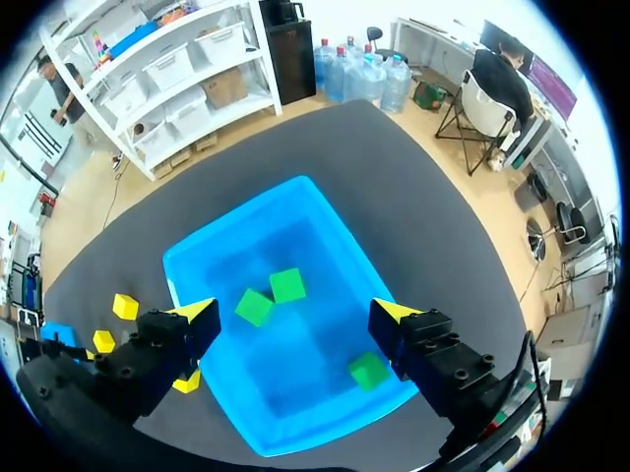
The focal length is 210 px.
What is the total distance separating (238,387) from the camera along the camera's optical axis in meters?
0.16

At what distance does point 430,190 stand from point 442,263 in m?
0.11

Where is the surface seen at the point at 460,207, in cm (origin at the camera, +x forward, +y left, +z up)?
(24.1, -23.1, 3.2)

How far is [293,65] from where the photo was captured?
3.712 ft

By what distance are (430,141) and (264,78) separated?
1.30 meters

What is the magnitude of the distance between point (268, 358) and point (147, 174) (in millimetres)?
1605

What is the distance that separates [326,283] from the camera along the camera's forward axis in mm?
220

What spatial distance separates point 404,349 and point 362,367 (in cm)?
11.1

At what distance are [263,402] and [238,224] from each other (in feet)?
0.67

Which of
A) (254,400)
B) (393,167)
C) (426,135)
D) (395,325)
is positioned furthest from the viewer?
(426,135)

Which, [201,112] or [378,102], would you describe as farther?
[378,102]

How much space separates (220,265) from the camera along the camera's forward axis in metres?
0.24

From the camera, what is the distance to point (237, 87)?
1.16m

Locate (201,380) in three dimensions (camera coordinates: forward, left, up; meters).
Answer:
(0.187, 0.128, -0.190)

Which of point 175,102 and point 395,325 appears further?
point 175,102

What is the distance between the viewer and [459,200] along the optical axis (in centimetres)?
24.6

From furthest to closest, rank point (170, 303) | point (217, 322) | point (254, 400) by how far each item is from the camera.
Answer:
1. point (170, 303)
2. point (254, 400)
3. point (217, 322)

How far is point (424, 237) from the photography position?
23.2 cm

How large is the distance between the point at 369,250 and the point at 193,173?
30.0 cm

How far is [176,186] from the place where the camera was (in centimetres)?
30.6

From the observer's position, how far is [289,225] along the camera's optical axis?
0.813 feet

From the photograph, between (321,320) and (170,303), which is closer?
(321,320)

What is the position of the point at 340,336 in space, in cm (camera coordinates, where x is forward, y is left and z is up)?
(19.7, -3.9, -11.3)
